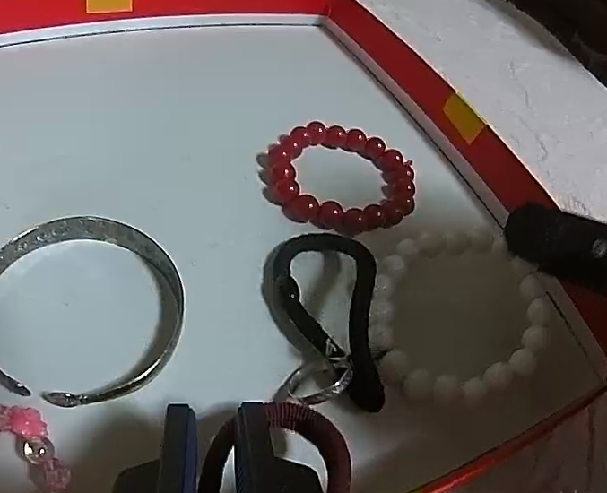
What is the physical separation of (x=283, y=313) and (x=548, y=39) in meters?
0.50

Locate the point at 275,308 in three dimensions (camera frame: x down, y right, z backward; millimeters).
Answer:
(19, -9, -171)

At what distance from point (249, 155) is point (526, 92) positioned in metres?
0.26

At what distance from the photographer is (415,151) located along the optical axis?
0.26 meters

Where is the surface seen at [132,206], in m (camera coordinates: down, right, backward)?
(-0.014, -0.059, -0.184)

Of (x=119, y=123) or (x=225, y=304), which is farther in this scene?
(x=119, y=123)

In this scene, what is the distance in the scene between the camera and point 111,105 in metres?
0.22

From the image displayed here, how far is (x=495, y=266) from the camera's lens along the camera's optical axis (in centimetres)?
21.9

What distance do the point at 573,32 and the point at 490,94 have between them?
0.55 meters

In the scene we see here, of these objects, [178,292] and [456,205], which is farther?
[456,205]

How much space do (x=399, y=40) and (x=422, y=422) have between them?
203 mm

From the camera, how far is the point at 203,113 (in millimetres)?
230

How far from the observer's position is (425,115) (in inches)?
10.71

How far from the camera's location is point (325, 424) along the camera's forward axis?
13.8 centimetres

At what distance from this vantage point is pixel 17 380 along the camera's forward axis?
0.421ft

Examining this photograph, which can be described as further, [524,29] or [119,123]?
[524,29]

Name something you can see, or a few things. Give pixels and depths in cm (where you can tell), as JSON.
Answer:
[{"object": "silver bangle", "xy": [75, 325]}, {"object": "white bead bracelet", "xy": [469, 325]}, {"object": "red bead bracelet", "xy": [338, 189]}, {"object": "dark red hair band", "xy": [299, 452]}, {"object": "black strap", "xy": [324, 315], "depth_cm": 17.5}, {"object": "pink bead bracelet", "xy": [7, 476]}]

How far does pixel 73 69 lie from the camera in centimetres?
23.1
